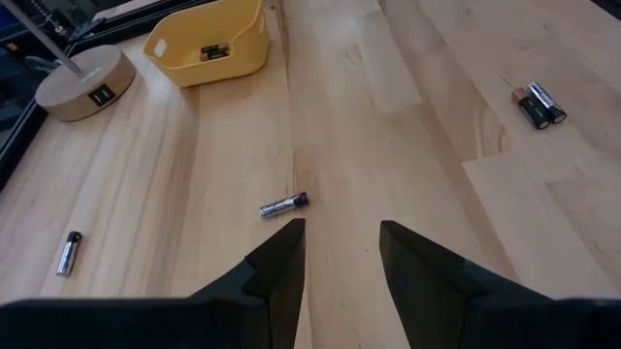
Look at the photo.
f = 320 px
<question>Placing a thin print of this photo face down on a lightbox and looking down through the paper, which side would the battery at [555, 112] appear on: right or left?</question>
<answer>left</answer>
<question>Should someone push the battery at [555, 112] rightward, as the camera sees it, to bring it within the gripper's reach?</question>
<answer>no</answer>
